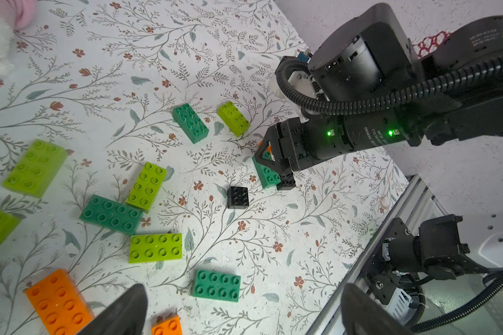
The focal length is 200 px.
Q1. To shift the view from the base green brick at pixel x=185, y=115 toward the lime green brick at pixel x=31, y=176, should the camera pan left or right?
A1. left

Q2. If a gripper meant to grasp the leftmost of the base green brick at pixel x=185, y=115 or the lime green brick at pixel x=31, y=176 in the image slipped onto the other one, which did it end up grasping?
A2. the base green brick

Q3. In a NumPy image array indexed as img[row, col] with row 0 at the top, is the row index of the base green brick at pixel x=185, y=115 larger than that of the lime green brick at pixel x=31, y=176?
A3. no

